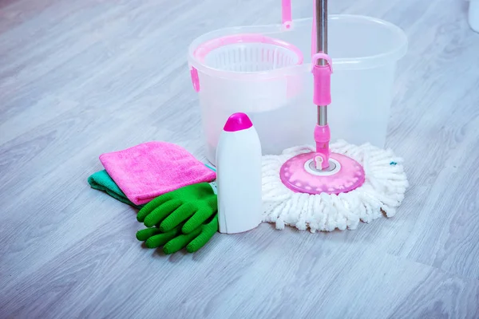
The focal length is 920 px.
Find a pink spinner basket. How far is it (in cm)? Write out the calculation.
Position in the image: (247, 53)
Opposite edges: (194, 53), (302, 54)
Size in the image = √((302 − 194)² + (54 − 53)²) = 108 px
Physical size ≈ 23.0 cm
Distance from the camera = focal length × physical size ÷ size in the image = 920 × 23.0 ÷ 108 = 195.9 cm
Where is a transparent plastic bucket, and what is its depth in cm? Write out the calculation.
Position in the image: (294, 84)
Opposite edges: (199, 99), (394, 70)
Size in the image = √((394 − 199)² + (99 − 70)²) = 197 px
Physical size ≈ 40.0 cm
Distance from the camera = focal length × physical size ÷ size in the image = 920 × 40.0 ÷ 197 = 186.8 cm
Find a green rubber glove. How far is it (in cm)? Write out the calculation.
Position in the image: (180, 238)
Opposite edges: (138, 239), (217, 230)
Size in the image = √((217 − 138)² + (239 − 230)²) = 80 px
Physical size ≈ 14.4 cm
Distance from the camera = focal length × physical size ÷ size in the image = 920 × 14.4 ÷ 80 = 165.6 cm
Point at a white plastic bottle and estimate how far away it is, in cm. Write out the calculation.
Position in the image: (239, 175)
Opposite edges: (239, 113), (239, 231)
Size in the image = 231 − 113 = 118 px
Physical size ≈ 21.1 cm
Distance from the camera = focal length × physical size ÷ size in the image = 920 × 21.1 ÷ 118 = 164.5 cm
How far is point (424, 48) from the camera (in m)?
2.442
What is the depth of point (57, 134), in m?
2.072
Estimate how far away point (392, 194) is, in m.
1.763
